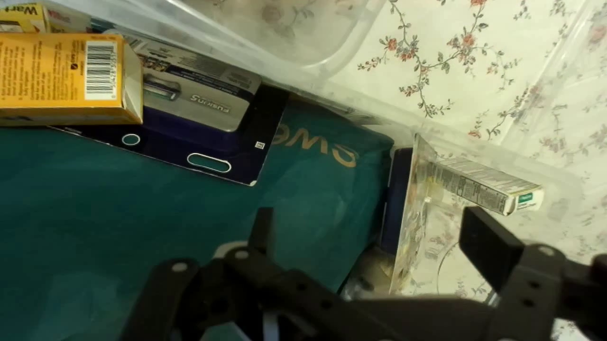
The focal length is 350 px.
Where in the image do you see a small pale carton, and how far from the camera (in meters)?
(488, 184), 0.327 meters

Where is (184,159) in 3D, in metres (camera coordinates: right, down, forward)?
(-0.090, -0.010, 0.257)

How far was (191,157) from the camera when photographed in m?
0.259

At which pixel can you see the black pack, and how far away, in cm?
(227, 146), 26.9 cm

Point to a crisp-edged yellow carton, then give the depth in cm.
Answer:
[61, 81], 21.2 cm

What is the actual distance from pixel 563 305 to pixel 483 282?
0.618 meters

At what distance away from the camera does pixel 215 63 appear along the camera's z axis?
1.005 feet

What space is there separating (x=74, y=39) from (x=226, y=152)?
0.119 meters

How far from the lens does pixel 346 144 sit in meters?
0.294

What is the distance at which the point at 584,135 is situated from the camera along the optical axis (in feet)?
1.988

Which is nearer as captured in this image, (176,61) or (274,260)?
(274,260)

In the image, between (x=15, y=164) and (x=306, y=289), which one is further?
(x=15, y=164)

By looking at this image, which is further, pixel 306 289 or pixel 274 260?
pixel 274 260

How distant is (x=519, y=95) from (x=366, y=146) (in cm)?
37.5

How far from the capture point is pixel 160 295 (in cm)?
9.3

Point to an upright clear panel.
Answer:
[412, 208]

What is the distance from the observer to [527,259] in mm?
110

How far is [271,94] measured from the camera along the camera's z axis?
0.315 meters

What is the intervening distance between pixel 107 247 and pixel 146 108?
0.106m

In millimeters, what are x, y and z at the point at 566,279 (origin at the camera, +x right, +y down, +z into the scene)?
(82, 34, 110)

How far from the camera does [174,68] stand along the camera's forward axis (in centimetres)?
28.4
